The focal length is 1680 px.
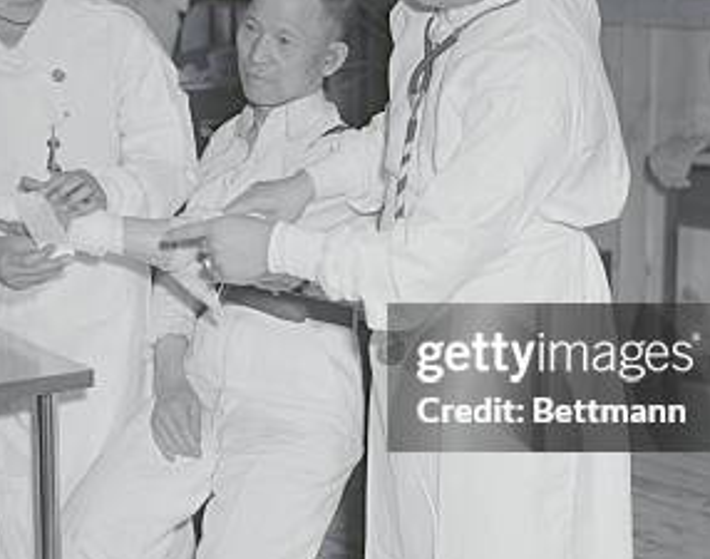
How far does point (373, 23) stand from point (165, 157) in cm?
294

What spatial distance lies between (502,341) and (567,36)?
38 cm

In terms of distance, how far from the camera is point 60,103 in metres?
2.42

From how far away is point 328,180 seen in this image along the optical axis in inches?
88.4

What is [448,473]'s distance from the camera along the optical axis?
2.00 metres

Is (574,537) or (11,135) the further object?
(11,135)

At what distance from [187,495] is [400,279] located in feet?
1.82

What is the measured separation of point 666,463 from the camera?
12.8 ft

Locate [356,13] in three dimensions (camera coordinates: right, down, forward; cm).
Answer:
(0, -86, 539)

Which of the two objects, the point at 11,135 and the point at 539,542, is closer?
the point at 539,542

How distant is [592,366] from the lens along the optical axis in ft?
6.81

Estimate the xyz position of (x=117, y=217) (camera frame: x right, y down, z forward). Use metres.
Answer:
(-0.30, -0.08, 2.12)

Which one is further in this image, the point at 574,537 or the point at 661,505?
the point at 661,505

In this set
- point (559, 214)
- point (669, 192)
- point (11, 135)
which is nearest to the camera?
point (559, 214)

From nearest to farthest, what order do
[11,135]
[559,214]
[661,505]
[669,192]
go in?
[559,214], [11,135], [661,505], [669,192]

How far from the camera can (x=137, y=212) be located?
2328 mm

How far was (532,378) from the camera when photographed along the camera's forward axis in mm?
2050

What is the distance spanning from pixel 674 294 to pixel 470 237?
3.02 metres

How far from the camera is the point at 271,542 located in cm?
213

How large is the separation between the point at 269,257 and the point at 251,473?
14.2 inches

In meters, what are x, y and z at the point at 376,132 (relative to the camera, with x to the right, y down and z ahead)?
(0.03, -0.20, 2.27)

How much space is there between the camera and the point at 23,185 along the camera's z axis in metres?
2.23

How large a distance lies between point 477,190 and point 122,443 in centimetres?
74
